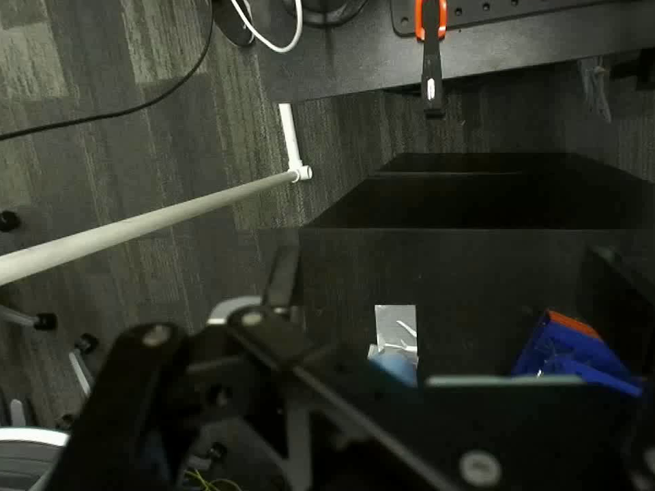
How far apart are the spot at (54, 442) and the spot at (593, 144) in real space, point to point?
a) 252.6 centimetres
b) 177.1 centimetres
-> b
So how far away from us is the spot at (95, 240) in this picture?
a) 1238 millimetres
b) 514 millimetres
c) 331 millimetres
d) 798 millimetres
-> d
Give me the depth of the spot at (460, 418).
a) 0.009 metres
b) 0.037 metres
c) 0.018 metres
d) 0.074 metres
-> d
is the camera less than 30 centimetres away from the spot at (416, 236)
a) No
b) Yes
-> a
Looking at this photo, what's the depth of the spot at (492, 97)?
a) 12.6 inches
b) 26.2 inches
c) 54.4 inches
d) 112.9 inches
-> c
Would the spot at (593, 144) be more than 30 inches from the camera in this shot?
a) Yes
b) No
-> a
